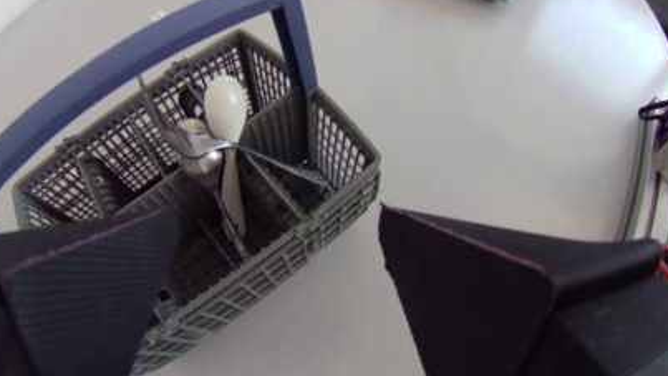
From the lens, the spot at pixel <244, 265> is about 197 mm away.
Seen from the camera, the spot at pixel <154, 73> lies at a depth of 382 mm.
From the spot at pixel <198, 60> to the spot at pixel <244, 265> it is 152 mm.
Measured from the camera, the farther of the spot at pixel <198, 60> and the spot at pixel <458, 287> is the spot at pixel <198, 60>.
The spot at pixel <360, 292> and the spot at pixel <390, 110> differ in depth, and the closer of them is the spot at pixel <360, 292>.
